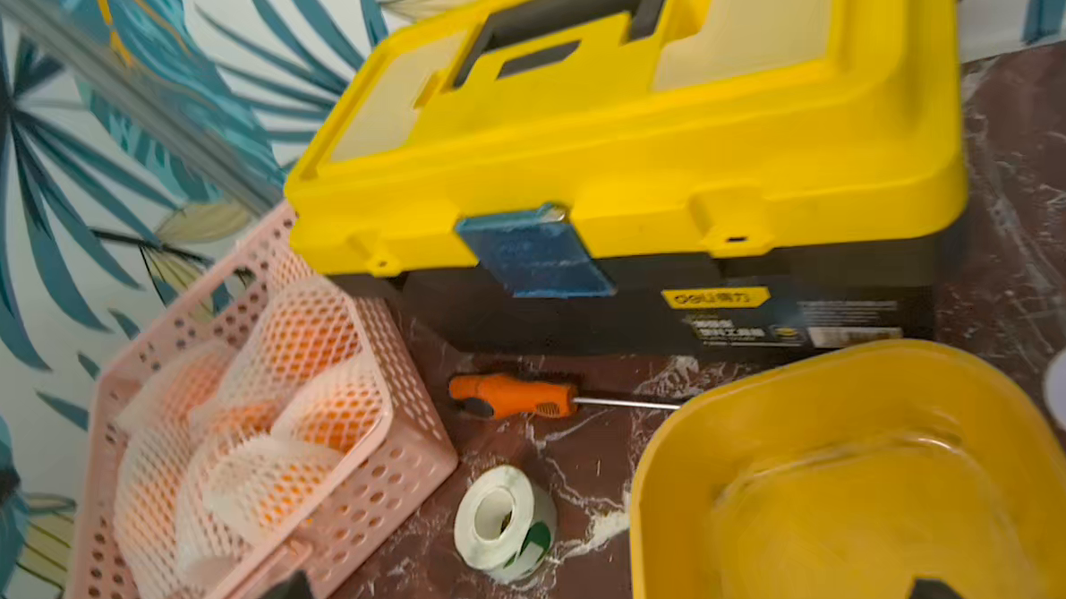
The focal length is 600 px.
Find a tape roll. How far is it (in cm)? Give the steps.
Position in the image: (507, 516)
Edges: (462, 500), (548, 547)
Apparent size = sqrt((548 - 462)^2 + (547 - 500)^2) = 98 px
Real size: about 5.8 cm
Depth = focal length * real size / apparent size = 600 * 5.8 / 98 = 35.5 cm
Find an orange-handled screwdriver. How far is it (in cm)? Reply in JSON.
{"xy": [489, 397], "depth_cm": 40.2}
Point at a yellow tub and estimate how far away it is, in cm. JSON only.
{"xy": [871, 467], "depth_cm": 29.3}
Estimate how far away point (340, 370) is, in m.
0.449
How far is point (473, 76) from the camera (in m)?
0.325
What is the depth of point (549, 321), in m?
0.377
